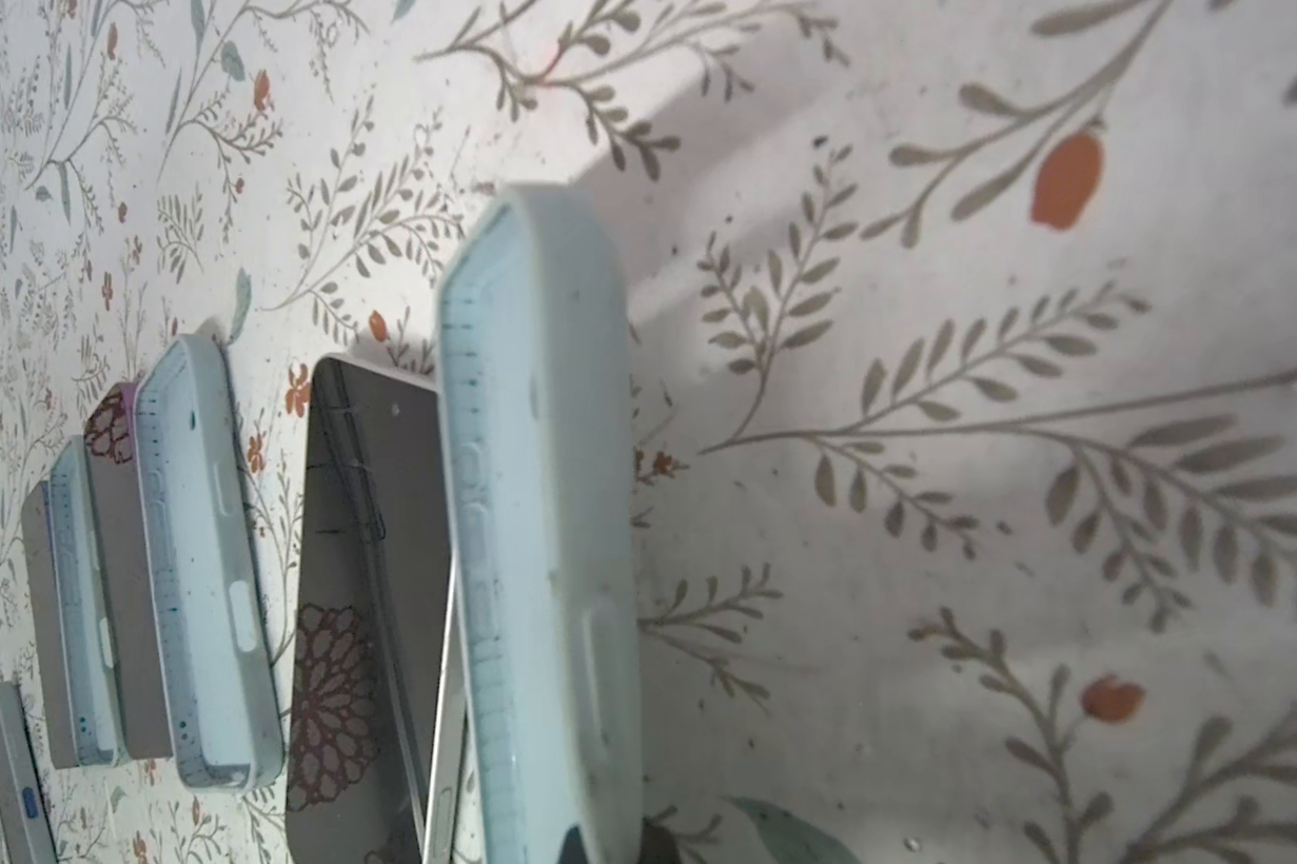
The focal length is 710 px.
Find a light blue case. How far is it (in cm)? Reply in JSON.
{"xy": [218, 695], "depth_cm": 25.8}
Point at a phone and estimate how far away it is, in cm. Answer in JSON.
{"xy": [379, 695], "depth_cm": 17.9}
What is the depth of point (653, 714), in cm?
13.3
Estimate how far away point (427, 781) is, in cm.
16.8
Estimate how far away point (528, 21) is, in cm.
14.9
